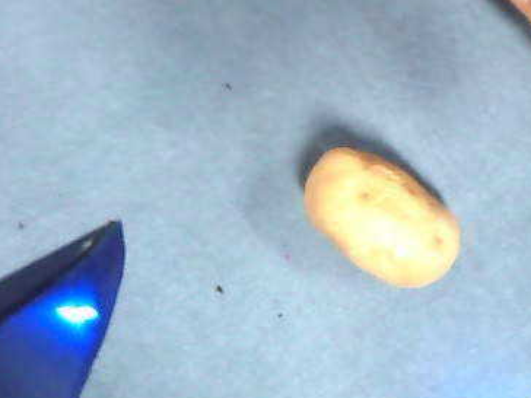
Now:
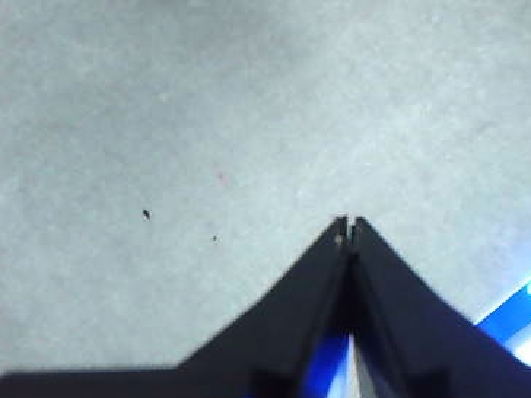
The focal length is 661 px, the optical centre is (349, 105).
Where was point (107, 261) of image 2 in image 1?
[184, 333]
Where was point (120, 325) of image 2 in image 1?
[194, 393]
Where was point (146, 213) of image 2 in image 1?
[219, 289]
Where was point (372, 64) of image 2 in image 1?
[431, 153]
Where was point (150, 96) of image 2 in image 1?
[226, 180]
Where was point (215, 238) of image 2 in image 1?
[280, 315]
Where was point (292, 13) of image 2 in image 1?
[356, 104]
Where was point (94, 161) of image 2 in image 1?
[175, 239]
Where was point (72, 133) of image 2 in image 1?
[156, 213]
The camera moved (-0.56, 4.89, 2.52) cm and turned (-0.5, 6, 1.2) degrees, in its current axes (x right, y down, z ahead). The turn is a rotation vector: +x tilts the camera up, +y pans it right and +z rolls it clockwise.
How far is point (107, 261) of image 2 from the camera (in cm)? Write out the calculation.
Match in image 1: (184, 333)
Lens distortion: small
With the camera's turn undone = (184, 333) rotated by (0.5, -6, -1.2) degrees = (114, 338)
Shift in y = 338 − 261 = 77 px
Pixels from centre = 338 − 105 = 233 px
Depth = (focal length × move down − pixels from centre × move ahead) ÷ shift = (661 × 4.89 − 233 × 2.52) ÷ 77 = (3232.29 − 587.16) ÷ 77 = 2645.13 ÷ 77 = 34.4 cm
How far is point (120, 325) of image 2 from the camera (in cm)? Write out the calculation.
Match in image 1: (194, 393)
Lens distortion: small
With the camera's turn undone = (194, 393) rotated by (0.5, -6, -1.2) degrees = (126, 399)
Shift in y = 399 − 325 = 74 px
Pixels from centre = 399 − 105 = 294 px
Depth = (focal length × move down − pixels from centre × move ahead) ÷ shift = (661 × 4.89 − 294 × 2.52) ÷ 74 = (3232.29 − 740.88) ÷ 74 = 2491.41 ÷ 74 = 33.7 cm
